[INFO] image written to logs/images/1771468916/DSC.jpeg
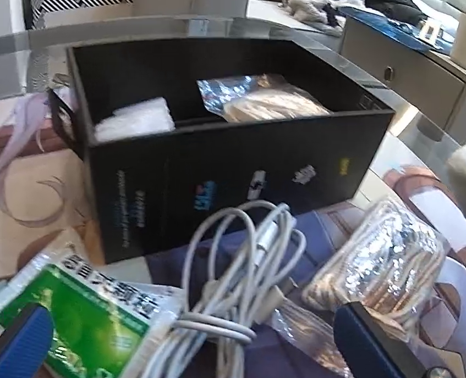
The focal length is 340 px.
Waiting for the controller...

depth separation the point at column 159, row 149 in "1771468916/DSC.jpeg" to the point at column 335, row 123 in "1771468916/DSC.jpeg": 40 mm
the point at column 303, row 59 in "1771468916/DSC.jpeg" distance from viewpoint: 251 mm
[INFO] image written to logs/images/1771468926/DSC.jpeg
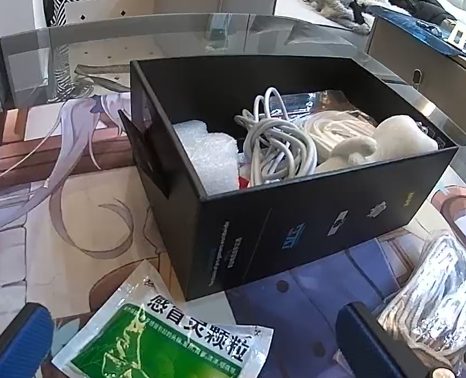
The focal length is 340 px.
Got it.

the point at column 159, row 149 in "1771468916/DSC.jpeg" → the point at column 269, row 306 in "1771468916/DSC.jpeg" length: 78 mm
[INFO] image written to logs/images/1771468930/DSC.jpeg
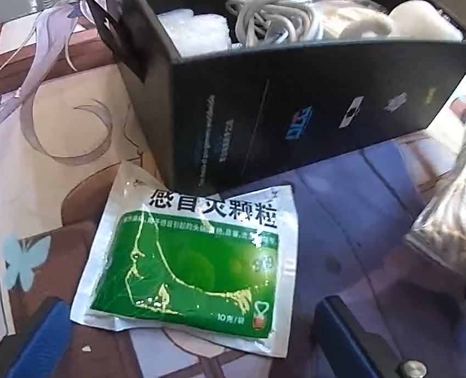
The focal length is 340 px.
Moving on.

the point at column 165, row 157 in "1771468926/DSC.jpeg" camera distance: 145 mm
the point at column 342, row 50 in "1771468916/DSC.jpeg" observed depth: 914 mm
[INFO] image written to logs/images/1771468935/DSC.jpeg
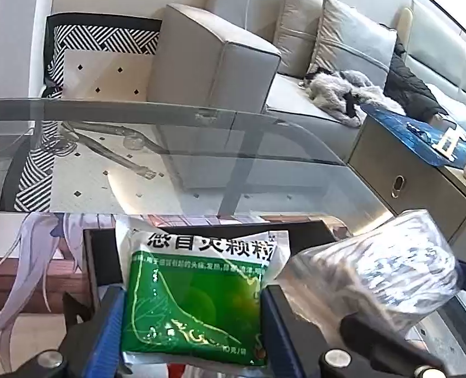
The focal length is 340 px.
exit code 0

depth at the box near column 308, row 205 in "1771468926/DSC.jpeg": 142 mm
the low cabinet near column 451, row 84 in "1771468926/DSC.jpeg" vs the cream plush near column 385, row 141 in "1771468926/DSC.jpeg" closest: The cream plush
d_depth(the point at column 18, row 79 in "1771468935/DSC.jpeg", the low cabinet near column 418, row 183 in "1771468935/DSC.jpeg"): 113 mm
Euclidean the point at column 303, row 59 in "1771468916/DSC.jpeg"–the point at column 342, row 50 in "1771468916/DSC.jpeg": 780 mm
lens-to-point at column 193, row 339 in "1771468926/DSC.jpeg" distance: 132 mm
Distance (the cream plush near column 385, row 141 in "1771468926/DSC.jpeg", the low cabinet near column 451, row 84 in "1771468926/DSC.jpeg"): 701 mm
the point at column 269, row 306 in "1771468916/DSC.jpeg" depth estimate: 134 mm
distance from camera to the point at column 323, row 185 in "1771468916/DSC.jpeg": 204 mm
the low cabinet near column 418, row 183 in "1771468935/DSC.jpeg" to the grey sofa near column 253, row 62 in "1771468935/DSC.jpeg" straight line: 536 mm
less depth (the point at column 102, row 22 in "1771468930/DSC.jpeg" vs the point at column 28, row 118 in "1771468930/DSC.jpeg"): The point at column 102, row 22 in "1771468930/DSC.jpeg"
